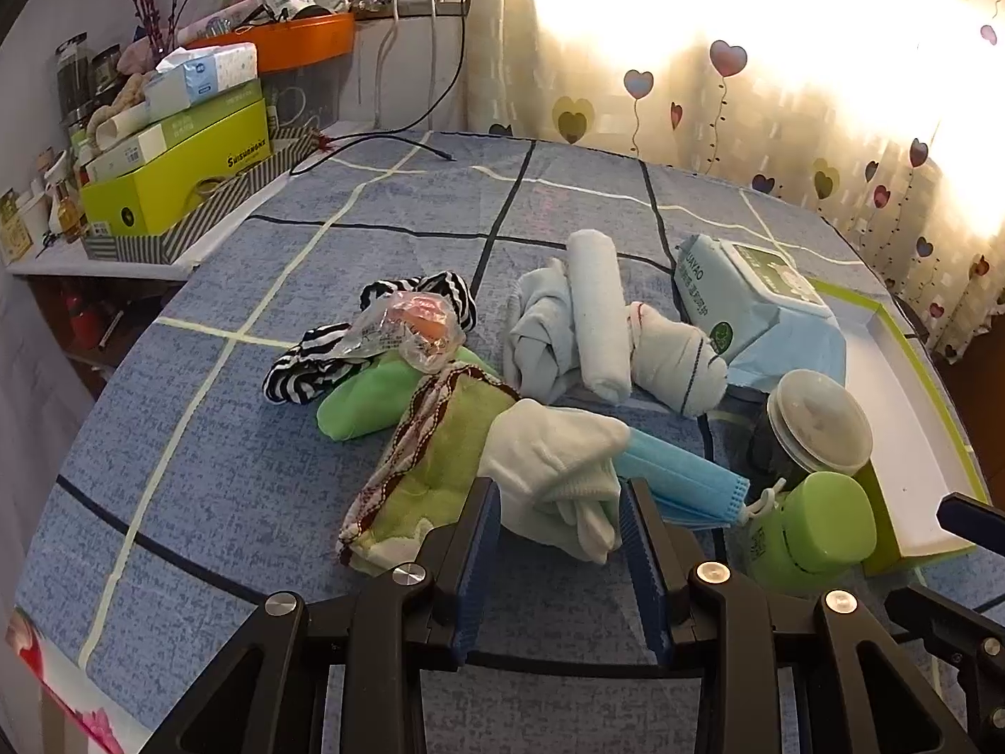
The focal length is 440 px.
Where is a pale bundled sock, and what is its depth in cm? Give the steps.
Position in the image: (678, 367)
Endpoints: (629, 331), (723, 394)
Apparent span = sqrt((723 - 629)^2 + (394 - 331)^2) = 113 px
True span: about 6.8 cm
Distance = focal length * true span / apparent span = 440 * 6.8 / 113 = 26.5 cm
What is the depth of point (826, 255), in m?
0.49
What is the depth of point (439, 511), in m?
0.17
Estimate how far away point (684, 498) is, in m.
0.20
